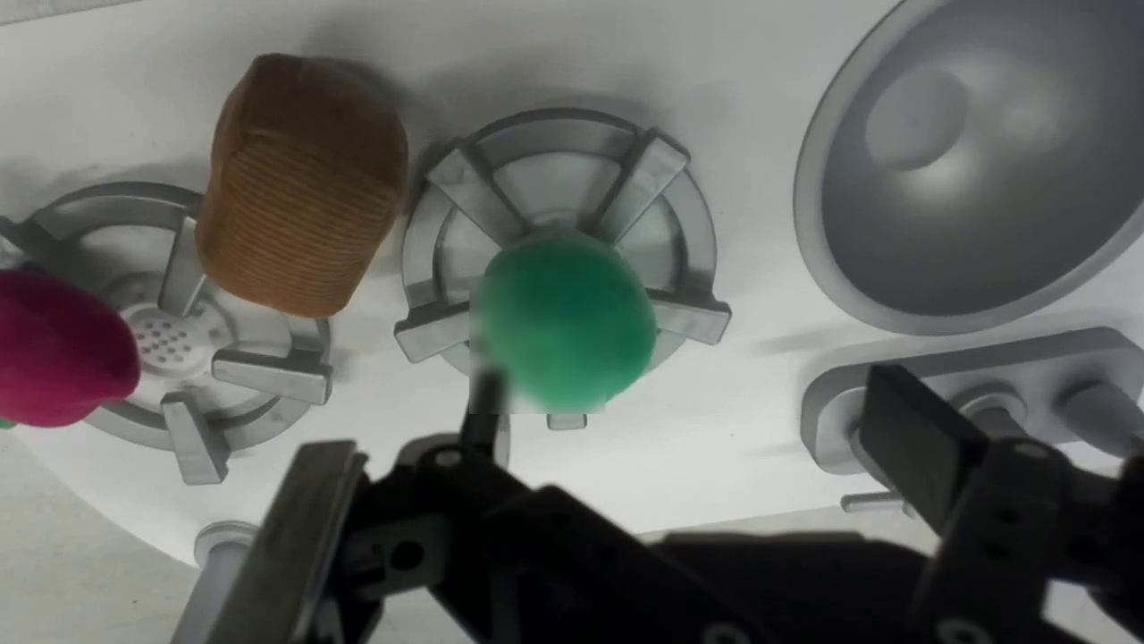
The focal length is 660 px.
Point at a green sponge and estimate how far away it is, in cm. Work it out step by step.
Location: (573, 323)
Edges: (484, 272), (647, 370)
Span in the image = sqrt((647 - 484)^2 + (370 - 272)^2) = 190 px
Physical span: about 6.2 cm
Distance from the camera = focal length * physical span / span in the image = 660 * 6.2 / 190 = 21.5 cm
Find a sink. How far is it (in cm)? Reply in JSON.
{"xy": [904, 242], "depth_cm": 28.1}
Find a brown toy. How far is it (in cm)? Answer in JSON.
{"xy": [303, 188], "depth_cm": 19.3}
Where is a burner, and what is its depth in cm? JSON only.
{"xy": [644, 183], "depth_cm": 24.2}
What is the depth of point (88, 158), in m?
0.250
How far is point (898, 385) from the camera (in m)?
0.146
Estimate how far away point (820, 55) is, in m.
0.243
